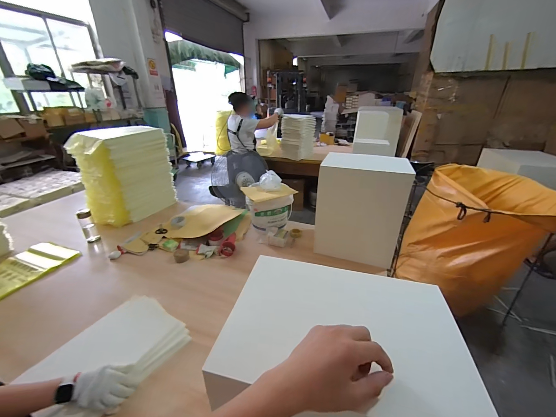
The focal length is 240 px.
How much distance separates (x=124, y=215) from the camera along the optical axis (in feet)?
4.938

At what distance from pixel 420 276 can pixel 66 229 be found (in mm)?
2752

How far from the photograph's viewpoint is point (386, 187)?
0.974m

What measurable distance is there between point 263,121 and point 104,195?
155.7 centimetres

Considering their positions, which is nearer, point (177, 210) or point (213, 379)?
point (213, 379)

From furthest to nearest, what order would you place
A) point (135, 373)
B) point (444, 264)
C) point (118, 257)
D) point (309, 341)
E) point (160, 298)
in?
point (444, 264)
point (118, 257)
point (160, 298)
point (135, 373)
point (309, 341)

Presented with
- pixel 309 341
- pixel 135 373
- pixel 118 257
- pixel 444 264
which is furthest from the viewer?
pixel 444 264

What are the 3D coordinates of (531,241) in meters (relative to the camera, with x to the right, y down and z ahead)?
(1.290, 0.167, 1.205)

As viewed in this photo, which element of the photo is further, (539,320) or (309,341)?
(539,320)

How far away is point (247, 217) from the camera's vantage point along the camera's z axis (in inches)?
61.32

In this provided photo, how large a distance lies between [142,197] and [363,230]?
4.560 feet

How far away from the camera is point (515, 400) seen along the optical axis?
142.5cm

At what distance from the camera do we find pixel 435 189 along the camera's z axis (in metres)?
1.676

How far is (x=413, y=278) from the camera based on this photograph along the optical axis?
182.1cm

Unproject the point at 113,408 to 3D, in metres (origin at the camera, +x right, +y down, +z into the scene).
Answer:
(-0.447, 0.544, 0.644)

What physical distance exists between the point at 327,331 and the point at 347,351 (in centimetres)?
3.7

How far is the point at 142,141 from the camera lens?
4.755 ft

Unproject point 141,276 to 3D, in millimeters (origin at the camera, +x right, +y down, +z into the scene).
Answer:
(-646, 323, 1121)

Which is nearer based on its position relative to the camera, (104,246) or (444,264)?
(104,246)

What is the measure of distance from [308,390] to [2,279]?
1.511 metres

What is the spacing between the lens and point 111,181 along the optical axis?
138.2cm

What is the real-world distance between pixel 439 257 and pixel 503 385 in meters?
0.843

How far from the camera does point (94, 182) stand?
56.38 inches
